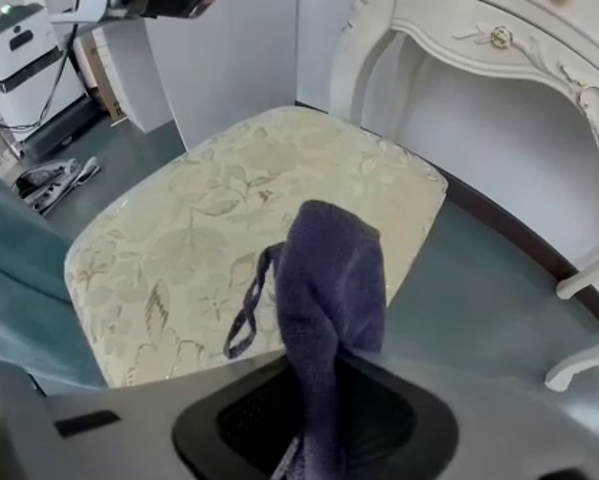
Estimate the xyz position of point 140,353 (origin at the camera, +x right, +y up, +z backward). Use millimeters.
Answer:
(-95, -66, -104)

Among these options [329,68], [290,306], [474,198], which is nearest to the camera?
[290,306]

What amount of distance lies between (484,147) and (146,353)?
924 mm

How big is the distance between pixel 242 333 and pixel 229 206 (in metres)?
0.09

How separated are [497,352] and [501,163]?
625mm

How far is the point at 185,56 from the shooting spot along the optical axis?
0.51 m

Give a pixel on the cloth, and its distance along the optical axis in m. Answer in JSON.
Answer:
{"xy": [326, 283], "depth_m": 0.090}

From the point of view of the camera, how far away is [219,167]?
7.49 inches

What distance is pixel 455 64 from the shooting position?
0.654 ft

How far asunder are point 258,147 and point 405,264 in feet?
0.57

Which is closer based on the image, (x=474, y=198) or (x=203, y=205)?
(x=203, y=205)

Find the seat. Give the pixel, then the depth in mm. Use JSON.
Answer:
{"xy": [200, 240], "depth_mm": 147}

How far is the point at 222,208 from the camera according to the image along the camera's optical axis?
163 millimetres

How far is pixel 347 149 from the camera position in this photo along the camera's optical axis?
0.21m

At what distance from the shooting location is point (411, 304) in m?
0.57

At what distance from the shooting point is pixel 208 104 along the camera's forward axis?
2.235ft

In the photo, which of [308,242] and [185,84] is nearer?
[308,242]

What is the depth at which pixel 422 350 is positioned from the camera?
0.50 meters

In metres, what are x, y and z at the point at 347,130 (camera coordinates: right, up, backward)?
(0.054, 0.127, -0.230)
